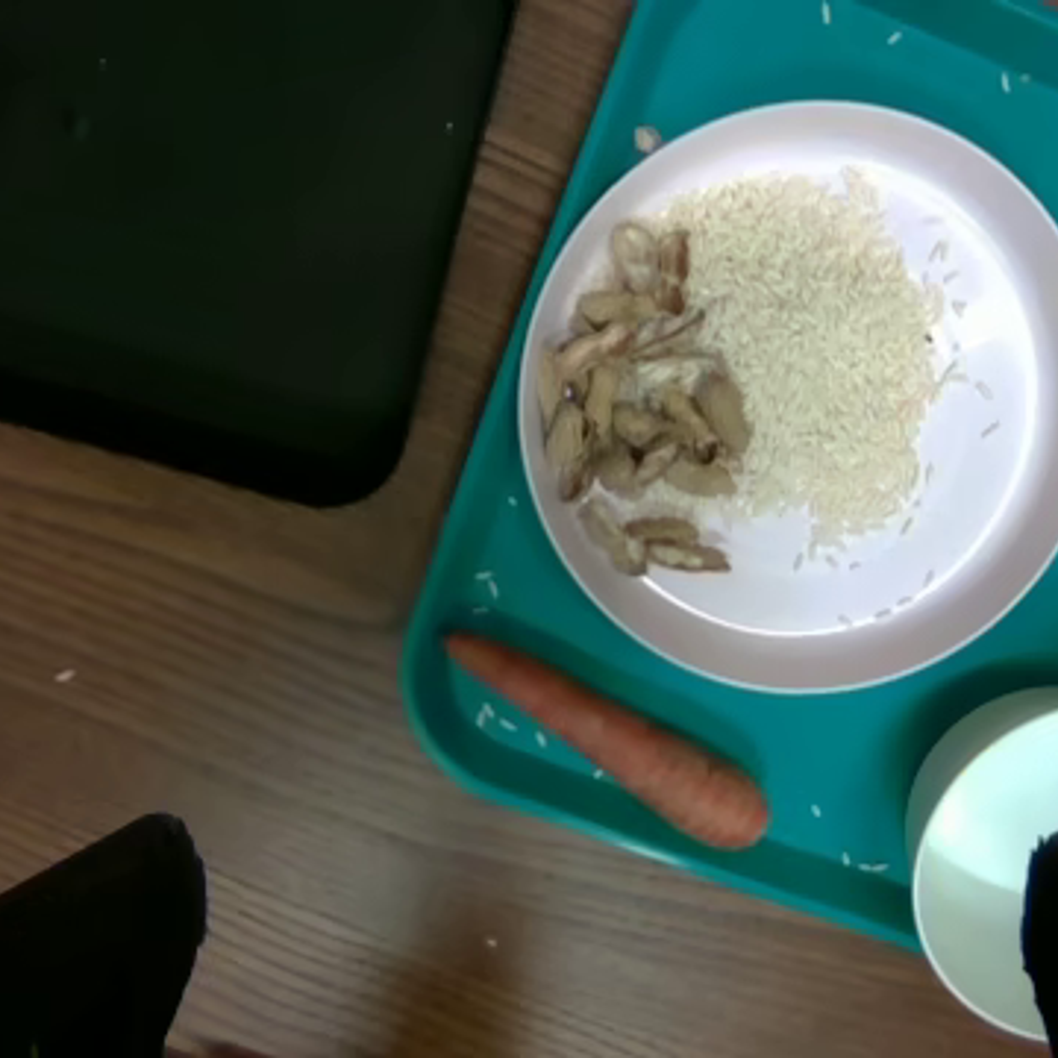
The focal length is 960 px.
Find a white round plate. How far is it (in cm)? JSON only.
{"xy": [833, 627], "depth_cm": 33.2}
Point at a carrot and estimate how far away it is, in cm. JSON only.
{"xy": [689, 783], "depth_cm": 31.8}
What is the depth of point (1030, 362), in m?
0.316
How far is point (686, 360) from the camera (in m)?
0.302
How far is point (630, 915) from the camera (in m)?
0.353
